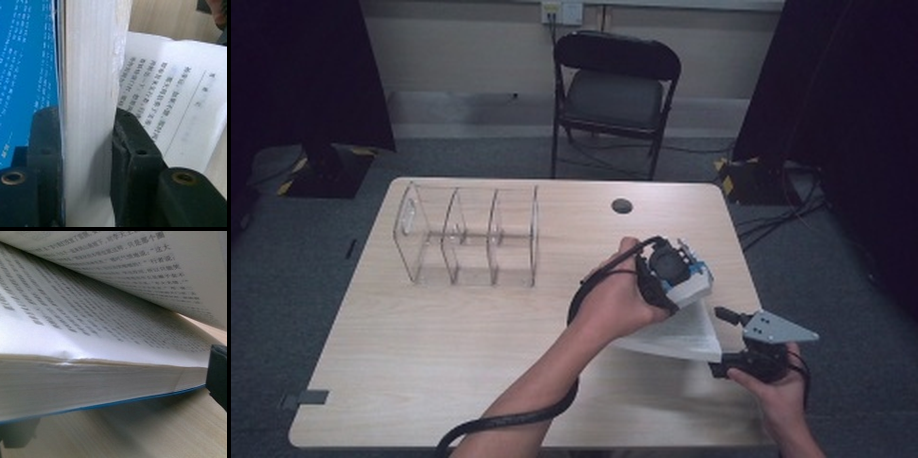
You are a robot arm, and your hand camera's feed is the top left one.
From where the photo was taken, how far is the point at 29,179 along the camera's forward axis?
0.224 feet

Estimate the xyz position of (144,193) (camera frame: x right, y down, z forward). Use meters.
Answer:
(0.008, 0.021, 0.081)

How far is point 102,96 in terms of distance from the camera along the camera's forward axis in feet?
0.282

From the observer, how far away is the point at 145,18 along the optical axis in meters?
0.309

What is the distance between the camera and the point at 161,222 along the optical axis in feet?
0.248

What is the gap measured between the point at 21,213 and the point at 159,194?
0.113 feet

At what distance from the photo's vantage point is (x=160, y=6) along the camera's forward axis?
1.036 feet

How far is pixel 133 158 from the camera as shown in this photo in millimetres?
79

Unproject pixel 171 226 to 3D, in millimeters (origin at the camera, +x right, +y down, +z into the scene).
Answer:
(12, 24, 67)

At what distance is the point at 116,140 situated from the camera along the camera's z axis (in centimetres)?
9.2

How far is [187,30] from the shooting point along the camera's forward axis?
0.314 meters

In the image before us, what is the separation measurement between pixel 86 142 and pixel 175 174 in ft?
0.085

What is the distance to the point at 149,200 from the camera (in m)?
0.081

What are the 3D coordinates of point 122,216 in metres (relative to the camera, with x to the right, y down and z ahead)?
(0.002, 0.028, 0.083)

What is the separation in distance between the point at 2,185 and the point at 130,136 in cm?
4.0

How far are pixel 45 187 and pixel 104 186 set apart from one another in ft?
0.076

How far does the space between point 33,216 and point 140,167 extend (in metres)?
0.032
